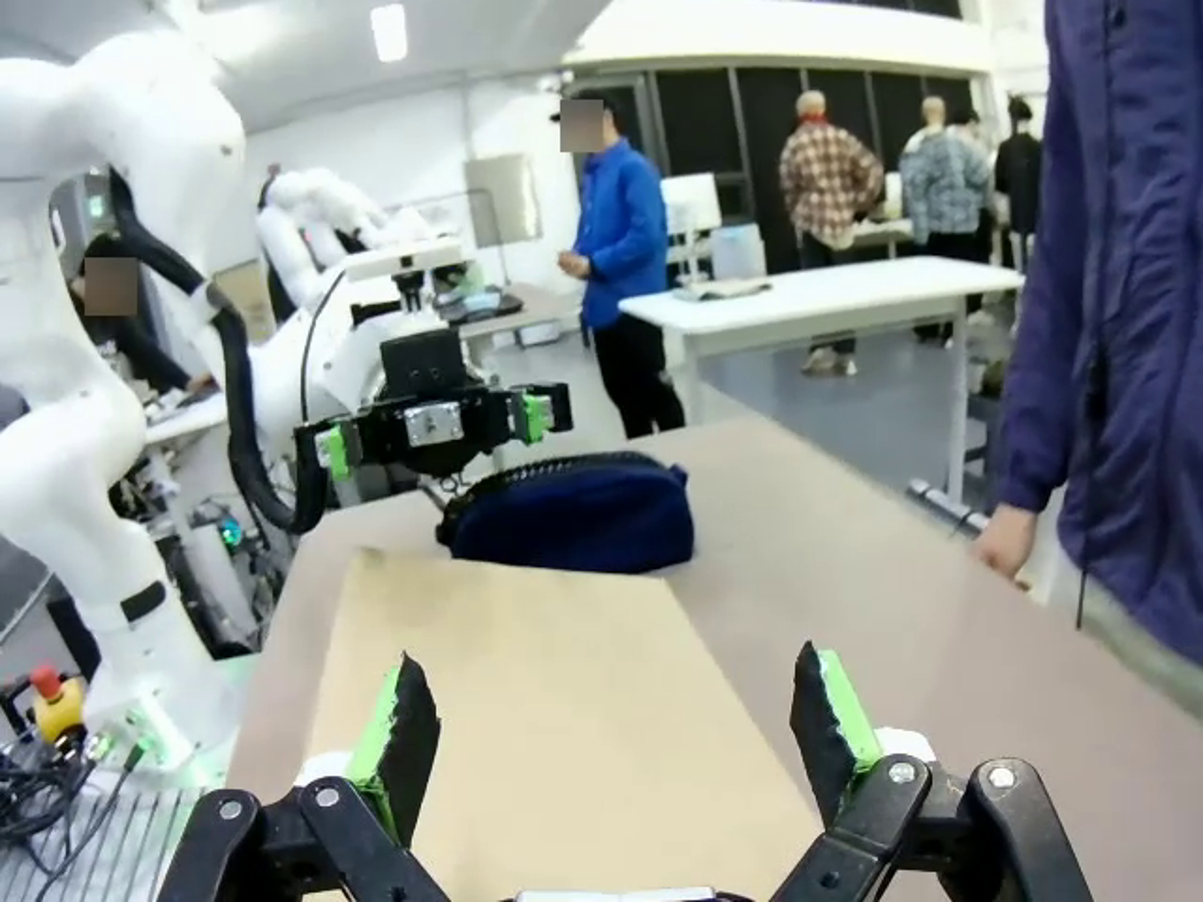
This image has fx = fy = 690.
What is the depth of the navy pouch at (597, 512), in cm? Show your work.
Real size ≈ 20.5 cm
Edges: (444, 512), (690, 512)
Size in pixels = 690 − 444 = 246 px
Depth = focal length × real size ÷ size in pixels = 690 × 20.5 ÷ 246 = 57.5 cm
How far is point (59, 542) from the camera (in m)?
0.469
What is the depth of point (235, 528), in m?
2.166
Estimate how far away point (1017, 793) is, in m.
0.090
